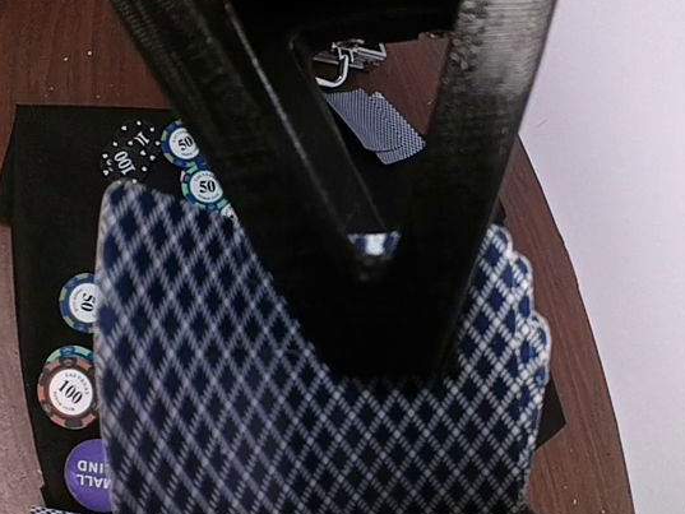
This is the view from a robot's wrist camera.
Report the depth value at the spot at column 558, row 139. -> 57.0 cm
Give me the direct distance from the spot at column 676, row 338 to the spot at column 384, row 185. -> 44.5 cm
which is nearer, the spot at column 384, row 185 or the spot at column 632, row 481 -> The spot at column 384, row 185
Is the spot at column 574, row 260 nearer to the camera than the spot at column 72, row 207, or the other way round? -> The spot at column 72, row 207
